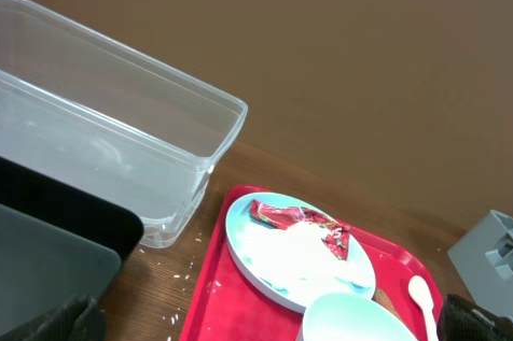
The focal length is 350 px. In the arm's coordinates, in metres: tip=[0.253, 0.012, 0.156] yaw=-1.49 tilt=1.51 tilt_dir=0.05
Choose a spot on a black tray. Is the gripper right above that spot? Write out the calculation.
Black tray: pixel (1, 265)
Where the gripper would land: below the image
Error right in the image ≈ -0.137 m
Error up in the image ≈ 0.123 m
Image right, in the arm's axes = (cos(yaw), sin(yaw)) = (cos(-1.49), sin(-1.49)) = (0.081, -0.997)
Image up, in the arm's axes = (-sin(yaw), cos(yaw)) = (0.997, 0.081)
Move = error right × image right + error up × image up = -0.137 × (0.081, -0.997) + 0.123 × (0.997, 0.081) = (0.112, 0.147) m
Goal = tip + move = (0.253, 0.012) + (0.112, 0.147) = (0.365, 0.159) m
Length of the move = √(0.112² + 0.147²) = 0.185 m
Lined up (within 0.02 m)? 0.185 ≥ 0.02, so no
